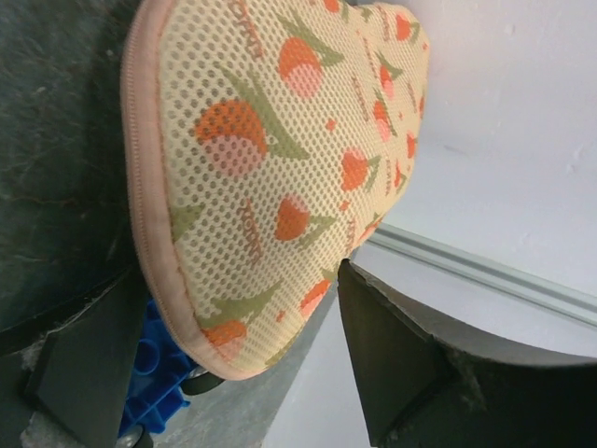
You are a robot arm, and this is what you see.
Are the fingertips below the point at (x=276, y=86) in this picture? Yes.
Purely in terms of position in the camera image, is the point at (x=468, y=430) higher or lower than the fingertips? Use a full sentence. In the camera image, the point at (x=468, y=430) appears lower than the fingertips.
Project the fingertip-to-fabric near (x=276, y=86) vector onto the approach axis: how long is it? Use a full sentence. Counting only the direction the gripper points, the fabric is ahead of the jaw tips by 0.037 m.
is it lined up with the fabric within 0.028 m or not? no
